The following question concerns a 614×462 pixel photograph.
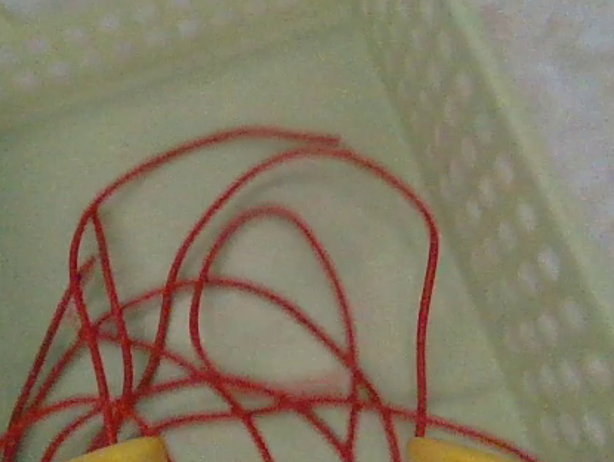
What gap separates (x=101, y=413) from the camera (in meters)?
0.22

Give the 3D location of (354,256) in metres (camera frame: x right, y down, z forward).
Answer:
(0.019, 0.010, 0.232)

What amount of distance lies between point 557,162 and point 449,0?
10.2 centimetres

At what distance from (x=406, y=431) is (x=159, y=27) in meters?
0.19

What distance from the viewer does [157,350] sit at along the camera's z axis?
8.55 inches

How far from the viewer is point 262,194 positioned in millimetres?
242

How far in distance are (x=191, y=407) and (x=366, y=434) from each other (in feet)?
0.21

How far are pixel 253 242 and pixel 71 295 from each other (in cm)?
7.5

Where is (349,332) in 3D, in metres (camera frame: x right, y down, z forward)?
(0.016, 0.039, 0.221)

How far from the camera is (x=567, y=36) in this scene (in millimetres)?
265

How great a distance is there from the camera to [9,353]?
225mm

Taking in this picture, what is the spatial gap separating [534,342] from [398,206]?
0.259 ft

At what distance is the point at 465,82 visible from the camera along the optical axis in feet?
0.59

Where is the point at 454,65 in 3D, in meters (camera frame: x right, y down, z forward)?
(0.046, -0.051, 0.183)

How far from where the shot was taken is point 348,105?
0.831 ft

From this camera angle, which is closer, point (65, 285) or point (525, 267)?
point (525, 267)

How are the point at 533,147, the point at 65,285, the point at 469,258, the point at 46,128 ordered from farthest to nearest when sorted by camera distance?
the point at 46,128, the point at 65,285, the point at 469,258, the point at 533,147

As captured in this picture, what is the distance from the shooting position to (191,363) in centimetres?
22.1

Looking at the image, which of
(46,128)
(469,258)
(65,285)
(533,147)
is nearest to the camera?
(533,147)

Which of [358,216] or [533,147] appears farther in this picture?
[358,216]

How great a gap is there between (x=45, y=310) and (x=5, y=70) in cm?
9.9

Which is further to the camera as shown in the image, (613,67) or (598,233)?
(613,67)

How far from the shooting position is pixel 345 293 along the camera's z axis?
0.23m
